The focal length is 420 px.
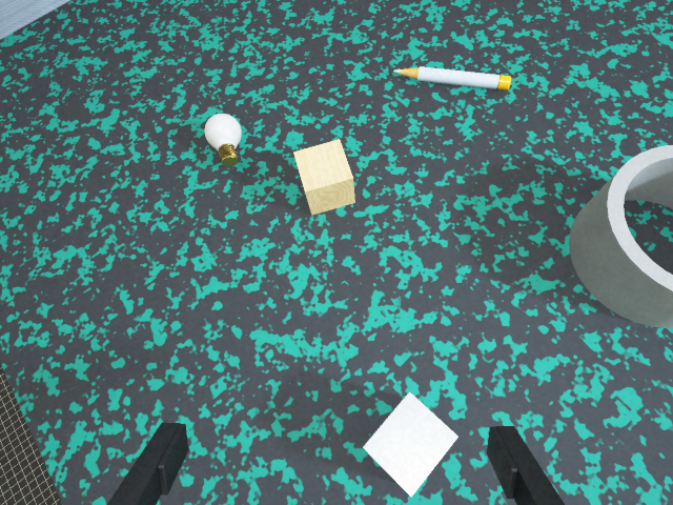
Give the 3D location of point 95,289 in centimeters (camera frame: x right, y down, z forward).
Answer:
(-16.2, 2.5, 28.3)

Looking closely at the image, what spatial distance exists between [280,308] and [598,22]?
0.33 metres

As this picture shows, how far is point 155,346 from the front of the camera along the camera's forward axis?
265mm

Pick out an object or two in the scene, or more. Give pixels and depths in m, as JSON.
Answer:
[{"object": "bulb", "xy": [224, 137], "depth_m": 0.296}, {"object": "block", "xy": [410, 443], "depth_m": 0.195}, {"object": "cube", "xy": [325, 177], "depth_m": 0.265}, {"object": "pen", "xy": [457, 78], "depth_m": 0.315}]

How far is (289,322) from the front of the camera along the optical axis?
0.864 feet

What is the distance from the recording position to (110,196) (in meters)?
0.31

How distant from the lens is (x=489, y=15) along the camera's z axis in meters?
0.35

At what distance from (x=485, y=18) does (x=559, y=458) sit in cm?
32.5

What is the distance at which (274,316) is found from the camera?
266 millimetres

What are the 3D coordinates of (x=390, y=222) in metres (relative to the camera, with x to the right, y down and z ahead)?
(0.036, -0.020, 0.284)

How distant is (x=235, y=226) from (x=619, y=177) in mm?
234

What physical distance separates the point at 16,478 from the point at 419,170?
1138 millimetres

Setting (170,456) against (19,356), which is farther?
(19,356)

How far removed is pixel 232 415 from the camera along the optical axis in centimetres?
24.5

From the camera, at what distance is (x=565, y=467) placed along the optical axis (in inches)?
8.71

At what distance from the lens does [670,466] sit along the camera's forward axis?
0.22 metres

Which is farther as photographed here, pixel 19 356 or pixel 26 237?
pixel 26 237
